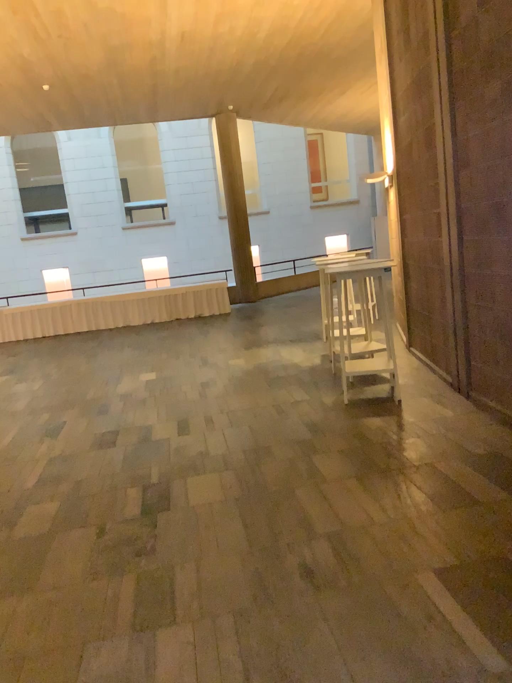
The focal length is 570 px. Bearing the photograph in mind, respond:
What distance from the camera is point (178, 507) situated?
132 inches

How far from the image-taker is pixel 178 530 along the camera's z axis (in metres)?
3.06

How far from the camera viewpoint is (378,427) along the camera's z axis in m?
4.31

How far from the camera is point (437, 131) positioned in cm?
472

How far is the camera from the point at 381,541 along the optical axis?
2725 mm

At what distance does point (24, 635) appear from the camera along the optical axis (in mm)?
2342

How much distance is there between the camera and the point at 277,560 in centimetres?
267

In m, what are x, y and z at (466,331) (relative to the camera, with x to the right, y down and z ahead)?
(1.75, -0.03, 4.68)

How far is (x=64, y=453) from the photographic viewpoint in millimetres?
4566

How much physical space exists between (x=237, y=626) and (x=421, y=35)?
181 inches

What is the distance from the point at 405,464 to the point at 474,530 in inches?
35.0

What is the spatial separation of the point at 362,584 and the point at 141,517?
1412 millimetres

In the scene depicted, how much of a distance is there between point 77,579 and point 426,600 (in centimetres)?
161

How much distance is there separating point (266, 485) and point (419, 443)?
44.9 inches

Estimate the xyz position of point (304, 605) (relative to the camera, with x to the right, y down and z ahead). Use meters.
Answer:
(0.20, 1.11, 2.32)

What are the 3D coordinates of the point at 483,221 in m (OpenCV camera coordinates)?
(1.67, -0.82, 4.16)

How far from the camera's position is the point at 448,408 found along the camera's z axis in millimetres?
4559

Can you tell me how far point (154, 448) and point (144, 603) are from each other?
202 cm
